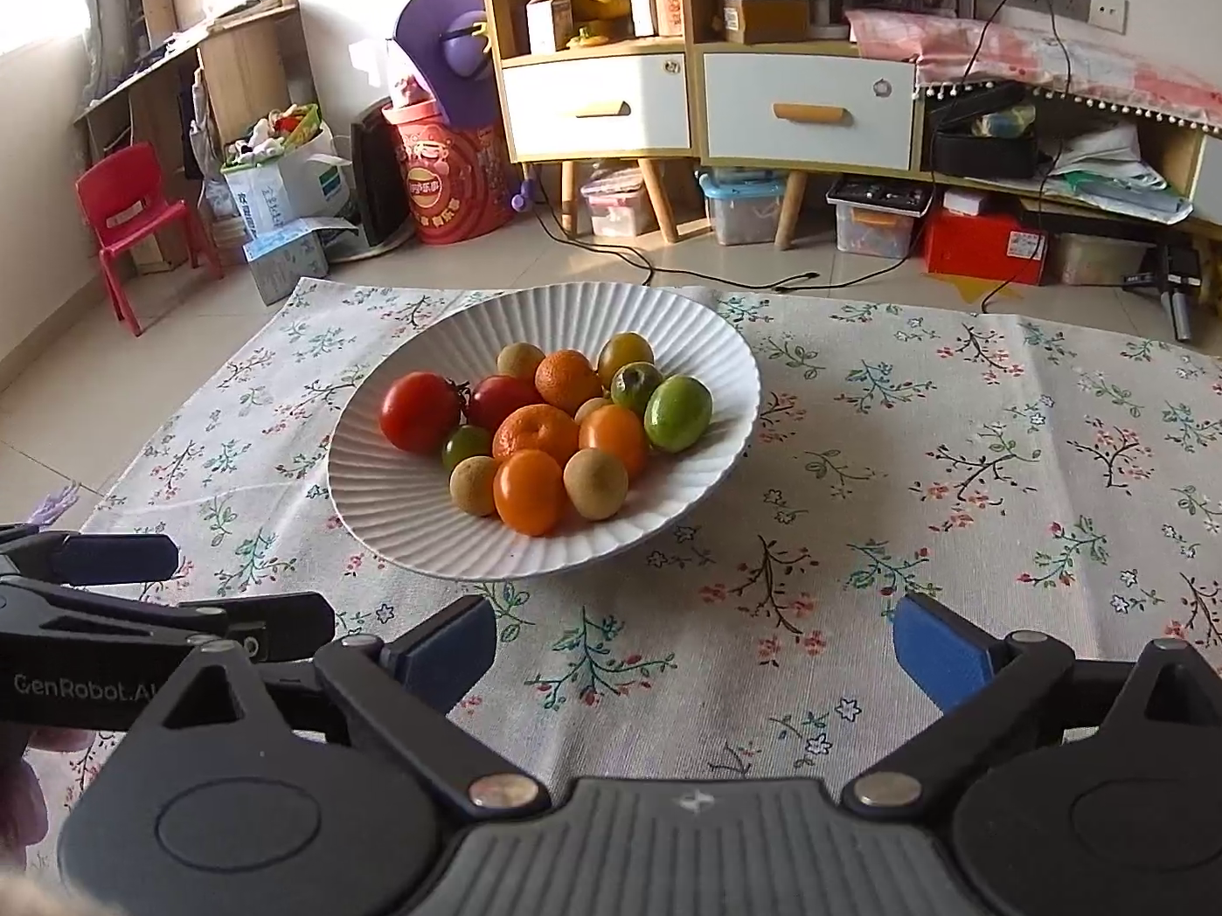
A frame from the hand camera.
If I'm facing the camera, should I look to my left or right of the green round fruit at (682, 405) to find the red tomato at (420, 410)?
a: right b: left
a
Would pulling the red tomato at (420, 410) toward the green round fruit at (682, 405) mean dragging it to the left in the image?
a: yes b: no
b
